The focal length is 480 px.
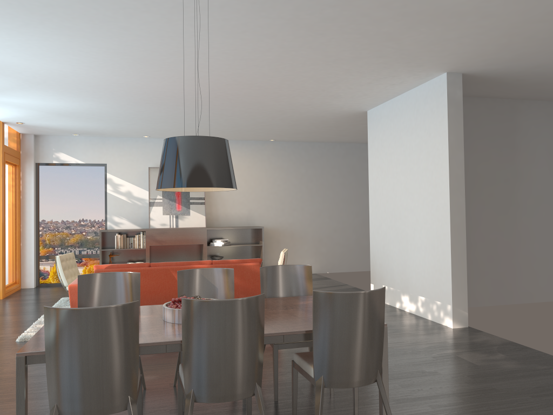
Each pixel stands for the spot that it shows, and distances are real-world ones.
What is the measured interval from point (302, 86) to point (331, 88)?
1.42ft

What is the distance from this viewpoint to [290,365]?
4.50 metres

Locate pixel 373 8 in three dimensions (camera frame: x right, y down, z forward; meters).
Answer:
(0.82, -1.64, 4.04)

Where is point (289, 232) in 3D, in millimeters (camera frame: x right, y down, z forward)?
(300, 692, 11311)

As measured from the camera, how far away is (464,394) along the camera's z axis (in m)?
3.72

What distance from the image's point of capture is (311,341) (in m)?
3.75

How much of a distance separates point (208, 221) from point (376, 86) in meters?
5.57

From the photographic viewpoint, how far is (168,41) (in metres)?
4.75

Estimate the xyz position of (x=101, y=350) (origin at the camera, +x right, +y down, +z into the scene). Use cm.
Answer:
(-89, 75, 244)

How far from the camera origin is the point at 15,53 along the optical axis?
5.01 metres

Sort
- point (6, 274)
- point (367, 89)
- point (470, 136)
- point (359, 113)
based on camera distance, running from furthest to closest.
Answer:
point (6, 274) > point (359, 113) > point (470, 136) > point (367, 89)

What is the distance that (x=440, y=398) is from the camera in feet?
12.0

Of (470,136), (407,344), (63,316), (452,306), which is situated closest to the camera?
(63,316)

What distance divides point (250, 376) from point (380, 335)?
2.70 ft

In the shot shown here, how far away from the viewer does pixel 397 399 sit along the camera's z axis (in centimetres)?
364

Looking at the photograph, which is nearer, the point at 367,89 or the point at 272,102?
the point at 367,89

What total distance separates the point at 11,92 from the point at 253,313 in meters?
5.64

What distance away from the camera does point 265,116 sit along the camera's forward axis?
333 inches

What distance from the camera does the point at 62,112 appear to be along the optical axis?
7.86 metres

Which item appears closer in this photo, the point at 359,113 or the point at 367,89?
the point at 367,89

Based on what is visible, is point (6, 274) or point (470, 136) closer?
point (470, 136)

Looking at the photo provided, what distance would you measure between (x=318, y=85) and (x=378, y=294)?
4158 millimetres

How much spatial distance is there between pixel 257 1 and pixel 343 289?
6.23 meters
